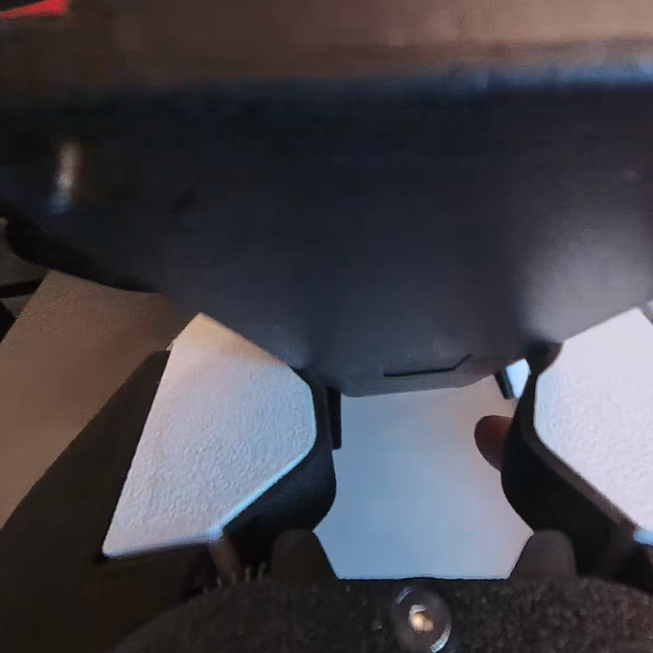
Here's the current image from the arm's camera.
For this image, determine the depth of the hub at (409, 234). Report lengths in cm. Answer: 4.3 centimetres
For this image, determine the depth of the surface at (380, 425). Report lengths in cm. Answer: 24.4 centimetres
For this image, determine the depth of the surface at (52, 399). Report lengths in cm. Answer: 29.3 centimetres
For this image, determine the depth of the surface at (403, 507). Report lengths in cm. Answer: 21.4 centimetres
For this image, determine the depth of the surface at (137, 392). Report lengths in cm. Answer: 9.1 centimetres
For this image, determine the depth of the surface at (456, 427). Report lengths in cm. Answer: 23.5 centimetres
